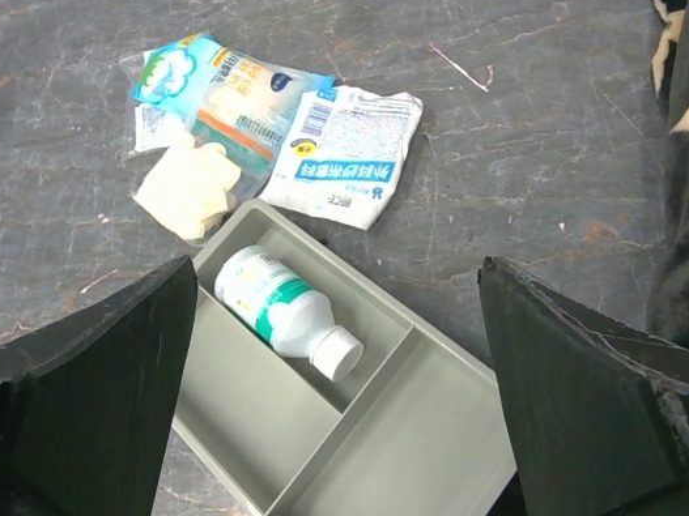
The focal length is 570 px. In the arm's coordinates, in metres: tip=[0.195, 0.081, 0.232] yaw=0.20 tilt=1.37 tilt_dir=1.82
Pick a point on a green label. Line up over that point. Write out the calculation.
Green label: pixel (293, 288)
Where the gripper would land: (430, 397)
Offset right in the image ≈ -0.075 m
Offset up in the image ≈ 0.062 m
Image right, in the arm's axes = (cos(yaw), sin(yaw)) = (cos(0.20), sin(0.20)) = (0.980, 0.199)
Image up, in the arm's axes = (-sin(yaw), cos(yaw)) = (-0.199, 0.980)
Move = offset right * image right + offset up * image up = -0.075 * (0.980, 0.199) + 0.062 * (-0.199, 0.980) = (-0.086, 0.046) m
Target = tip + move = (0.195, 0.081) + (-0.086, 0.046) = (0.109, 0.127) m
Distance to move = sqrt((-0.086)^2 + 0.046^2) = 0.098 m
Lined up before moving (within 0.02 m)? 0.098 >= 0.02, so no
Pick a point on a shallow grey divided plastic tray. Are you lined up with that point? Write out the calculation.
Shallow grey divided plastic tray: pixel (374, 444)
Where the gripper would land: (430, 397)
Offset right in the image ≈ -0.035 m
Offset up in the image ≈ -0.026 m
Image right, in the arm's axes = (cos(yaw), sin(yaw)) = (cos(0.20), sin(0.20)) = (0.980, 0.199)
Image up, in the arm's axes = (-sin(yaw), cos(yaw)) = (-0.199, 0.980)
Move = offset right * image right + offset up * image up = -0.035 * (0.980, 0.199) + (-0.026) * (-0.199, 0.980) = (-0.029, -0.032) m
Target = tip + move = (0.195, 0.081) + (-0.029, -0.032) = (0.166, 0.049) m
Distance to move = sqrt((-0.029)^2 + (-0.032)^2) = 0.043 m
Lined up (within 0.02 m)? 0.043 >= 0.02, so no
